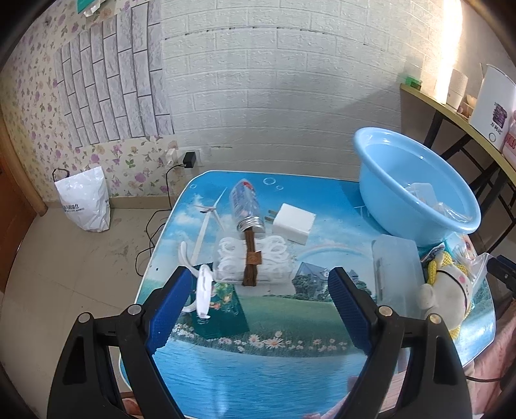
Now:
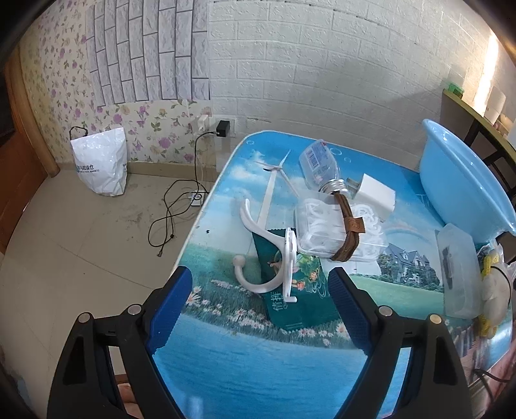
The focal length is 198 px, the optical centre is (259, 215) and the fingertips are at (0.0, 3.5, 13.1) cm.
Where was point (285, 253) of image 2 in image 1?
[197, 284]
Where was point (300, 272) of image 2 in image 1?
[216, 296]
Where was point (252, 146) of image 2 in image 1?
[194, 190]
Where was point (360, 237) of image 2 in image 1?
[258, 268]
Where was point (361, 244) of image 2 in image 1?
[263, 272]
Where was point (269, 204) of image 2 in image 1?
[200, 243]
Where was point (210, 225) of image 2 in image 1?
[158, 264]
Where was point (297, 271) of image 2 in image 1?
[215, 296]
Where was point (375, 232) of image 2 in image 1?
[279, 260]
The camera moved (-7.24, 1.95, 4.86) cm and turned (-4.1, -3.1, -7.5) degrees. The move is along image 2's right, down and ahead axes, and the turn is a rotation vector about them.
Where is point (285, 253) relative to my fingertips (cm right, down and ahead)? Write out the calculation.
Match in image 1: (197, 284)
Lens distortion: small
Corrected for the turn = (197, 284) rotated by (4.1, 3.1, 7.5) degrees = (202, 260)
Parallax in x = 202 - 285 = -83 px
Pixels from centre = 202 - 259 = -57 px
Depth = (focal length * move right - pixels from centre * move ahead) / parallax = (198 * (-7.24) - (-57) * 4.86) / (-83) = (-1433.52 - (-277.02)) / (-83) = -1156.5 / (-83) = 13.9 cm
Right of the camera = (x - centre x) * depth / focal length = (285 - 259) * 13.9 / 198 = 1.8 cm
Down from the camera = (y - centre y) * depth / focal length = (253 - 215) * 13.9 / 198 = 2.7 cm
Offset = (right, down, depth) - fingertips = (1.8, 2.7, 13.9) - (0.0, 3.5, 13.1) = (1.8, -0.8, 0.8) cm
Between the fingers? maybe
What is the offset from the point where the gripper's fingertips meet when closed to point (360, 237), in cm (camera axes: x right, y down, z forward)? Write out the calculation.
Match in image 1: (258, 268)
Lens distortion: too large to triangulate
Depth ~ 14.3 cm
Right of the camera ~ 8.1 cm
Down from the camera ~ 1.8 cm
Offset = (right, down, depth) - fingertips = (8.1, 1.8, 14.3) - (0.0, 3.5, 13.1) = (8.1, -1.7, 1.2) cm
Between the fingers? no
